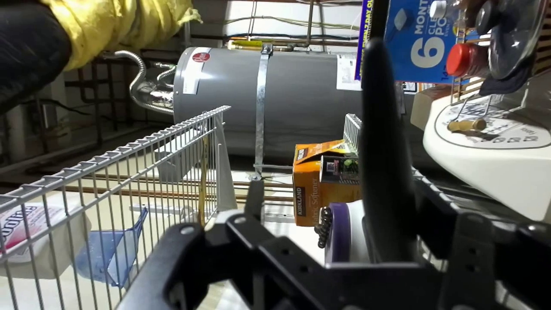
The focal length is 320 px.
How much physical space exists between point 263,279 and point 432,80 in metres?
0.899

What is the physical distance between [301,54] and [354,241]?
3.738ft

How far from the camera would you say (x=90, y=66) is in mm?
1725

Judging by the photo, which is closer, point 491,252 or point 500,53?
point 491,252

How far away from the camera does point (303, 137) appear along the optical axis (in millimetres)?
1267

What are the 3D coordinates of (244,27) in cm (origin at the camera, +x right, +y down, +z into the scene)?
(-22.6, -88.8, 216.0)

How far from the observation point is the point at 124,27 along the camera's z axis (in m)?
1.347

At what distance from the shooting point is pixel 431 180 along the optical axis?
1.198m

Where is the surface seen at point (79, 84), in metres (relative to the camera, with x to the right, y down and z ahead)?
(-1.028, -0.379, 1.641)

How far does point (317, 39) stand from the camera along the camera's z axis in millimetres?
2098

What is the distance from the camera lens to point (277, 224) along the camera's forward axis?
0.874 meters

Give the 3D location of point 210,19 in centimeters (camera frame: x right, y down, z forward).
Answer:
(-46.3, -95.7, 218.3)

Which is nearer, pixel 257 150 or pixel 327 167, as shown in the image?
pixel 327 167

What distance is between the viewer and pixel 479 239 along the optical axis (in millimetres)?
102

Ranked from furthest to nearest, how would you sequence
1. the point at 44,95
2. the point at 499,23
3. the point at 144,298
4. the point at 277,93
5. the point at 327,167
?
the point at 44,95 > the point at 277,93 > the point at 499,23 > the point at 327,167 > the point at 144,298

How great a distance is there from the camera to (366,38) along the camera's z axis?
83.5 centimetres

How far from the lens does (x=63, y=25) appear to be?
107.4 centimetres

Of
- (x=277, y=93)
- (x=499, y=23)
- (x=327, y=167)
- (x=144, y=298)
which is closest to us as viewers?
(x=144, y=298)

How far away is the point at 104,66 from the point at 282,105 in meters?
1.262

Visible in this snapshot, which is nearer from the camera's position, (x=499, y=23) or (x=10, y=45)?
(x=499, y=23)

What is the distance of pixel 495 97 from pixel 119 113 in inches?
81.07

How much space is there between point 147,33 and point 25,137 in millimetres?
705

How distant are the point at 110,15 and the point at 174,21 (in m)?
0.434
